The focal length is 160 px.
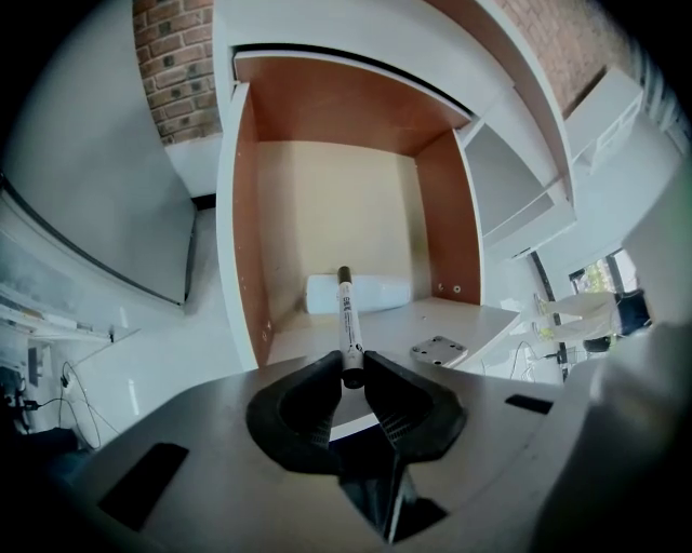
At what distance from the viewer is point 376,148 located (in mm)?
227

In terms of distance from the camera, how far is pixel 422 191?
0.253 meters

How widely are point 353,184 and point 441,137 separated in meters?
0.162

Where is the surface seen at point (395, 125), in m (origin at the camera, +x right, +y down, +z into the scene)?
(0.065, -0.212, 0.180)

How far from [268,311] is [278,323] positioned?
0.020 m

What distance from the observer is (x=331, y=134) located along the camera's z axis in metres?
0.191

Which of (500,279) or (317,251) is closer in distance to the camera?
(317,251)

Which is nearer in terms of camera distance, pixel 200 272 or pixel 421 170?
pixel 200 272

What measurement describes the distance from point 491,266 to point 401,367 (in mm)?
517

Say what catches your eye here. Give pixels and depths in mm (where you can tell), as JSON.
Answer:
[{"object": "white roll", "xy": [362, 295], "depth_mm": 213}, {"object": "black-capped white marker", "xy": [346, 319], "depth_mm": 119}, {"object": "small grey plate", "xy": [438, 351]}]

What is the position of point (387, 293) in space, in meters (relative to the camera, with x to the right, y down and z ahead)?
(0.053, 0.026, 0.225)

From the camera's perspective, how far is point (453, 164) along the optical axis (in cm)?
18.7

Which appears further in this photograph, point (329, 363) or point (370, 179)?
point (370, 179)

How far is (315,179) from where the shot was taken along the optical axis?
0.204 meters

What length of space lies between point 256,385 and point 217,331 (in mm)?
225

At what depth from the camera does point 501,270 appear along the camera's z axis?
42.1 centimetres

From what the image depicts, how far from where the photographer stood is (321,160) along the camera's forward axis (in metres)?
0.205

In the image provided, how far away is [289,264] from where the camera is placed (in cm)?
19.8
